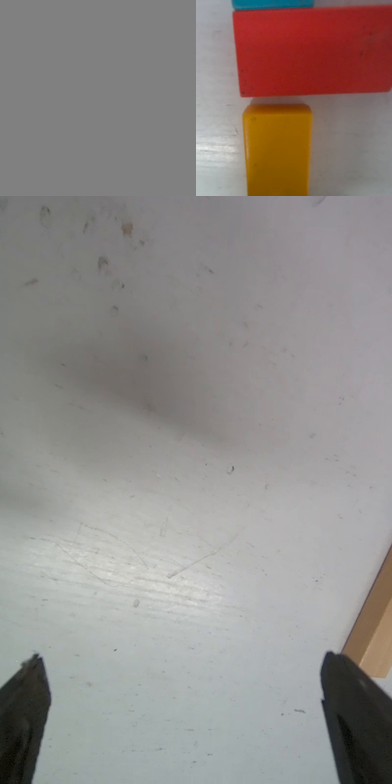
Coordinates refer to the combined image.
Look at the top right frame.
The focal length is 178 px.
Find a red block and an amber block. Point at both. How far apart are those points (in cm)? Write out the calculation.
Red block: pixel (316, 51), depth ~ 6.5 cm
Amber block: pixel (277, 161), depth ~ 7.8 cm
Gap in the image plane ~ 4.3 cm
Depth gap = 7.8 - 6.5 = 1.3 cm
Straight-line distance = sqrt(gap in the image plane**2 + depth gap**2) = sqrt(4.3**2 + 1.3**2) = 4.5 cm
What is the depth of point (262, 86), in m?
0.069
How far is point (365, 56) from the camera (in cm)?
6.6
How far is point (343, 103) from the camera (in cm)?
8.6
